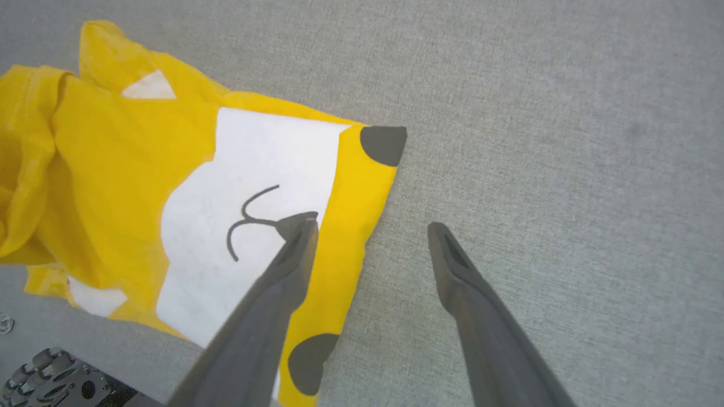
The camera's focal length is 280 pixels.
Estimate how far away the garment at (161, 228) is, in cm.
16.5
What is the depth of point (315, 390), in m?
0.135
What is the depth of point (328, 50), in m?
0.179
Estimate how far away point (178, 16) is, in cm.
20.0
